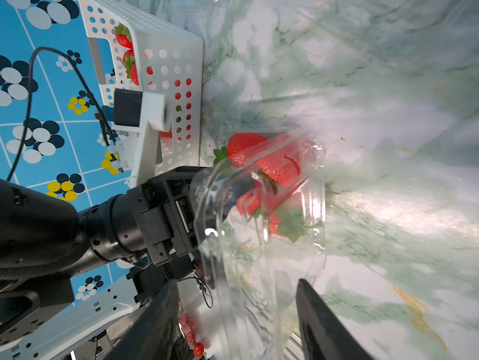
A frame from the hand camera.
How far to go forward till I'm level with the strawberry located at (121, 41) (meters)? 0.369 m
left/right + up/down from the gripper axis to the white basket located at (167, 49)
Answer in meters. 0.068 m to the left, 0.106 m up
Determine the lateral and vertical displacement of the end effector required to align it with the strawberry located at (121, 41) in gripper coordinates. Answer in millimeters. 203 mm to the left, 131 mm up
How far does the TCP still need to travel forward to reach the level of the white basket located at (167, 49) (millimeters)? 182 mm
